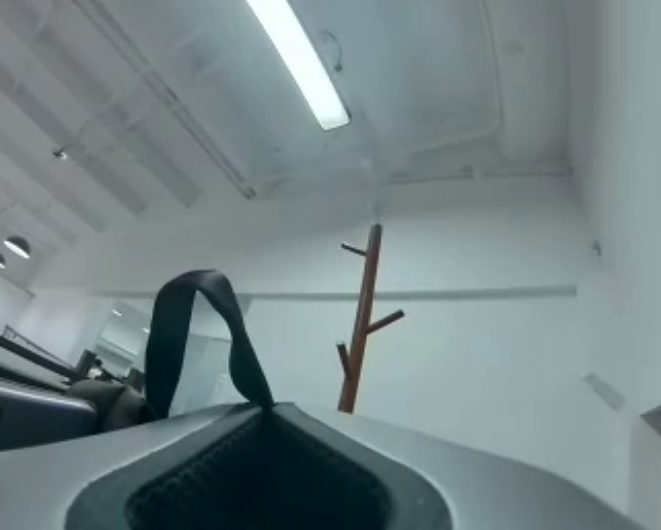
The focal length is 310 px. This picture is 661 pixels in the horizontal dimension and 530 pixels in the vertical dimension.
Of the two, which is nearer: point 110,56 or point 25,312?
point 110,56

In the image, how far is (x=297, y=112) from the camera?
245.3 centimetres

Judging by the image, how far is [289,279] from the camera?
97.15 inches

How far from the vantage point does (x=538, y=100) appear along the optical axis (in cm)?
169.1

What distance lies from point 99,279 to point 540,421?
526.0 centimetres

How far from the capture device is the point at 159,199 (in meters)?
3.98

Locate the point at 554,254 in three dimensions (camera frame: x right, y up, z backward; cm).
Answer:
(134.0, 5.4, -172.6)

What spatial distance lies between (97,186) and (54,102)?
4.568ft

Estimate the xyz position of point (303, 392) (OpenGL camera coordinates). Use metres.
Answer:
(-0.155, -0.822, -1.934)

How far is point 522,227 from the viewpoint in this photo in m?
1.90

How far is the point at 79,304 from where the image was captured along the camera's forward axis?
13.370 feet

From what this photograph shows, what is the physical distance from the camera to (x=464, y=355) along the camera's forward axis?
1697 millimetres

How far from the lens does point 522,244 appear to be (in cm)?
184.5

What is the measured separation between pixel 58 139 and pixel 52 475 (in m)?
4.68

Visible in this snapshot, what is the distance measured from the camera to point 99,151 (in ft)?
10.64

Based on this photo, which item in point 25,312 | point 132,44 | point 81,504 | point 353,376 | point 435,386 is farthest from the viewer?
point 25,312

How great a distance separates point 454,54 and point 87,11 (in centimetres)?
282.4

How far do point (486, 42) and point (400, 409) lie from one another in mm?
2119

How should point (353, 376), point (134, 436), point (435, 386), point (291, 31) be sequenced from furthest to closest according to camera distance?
point (435, 386) → point (291, 31) → point (353, 376) → point (134, 436)

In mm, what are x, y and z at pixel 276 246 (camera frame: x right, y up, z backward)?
(-470, 165, -2731)

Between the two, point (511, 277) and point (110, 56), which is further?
point (110, 56)

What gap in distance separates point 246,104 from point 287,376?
225.0 cm

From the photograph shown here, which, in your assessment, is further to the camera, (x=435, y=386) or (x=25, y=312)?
(x=25, y=312)
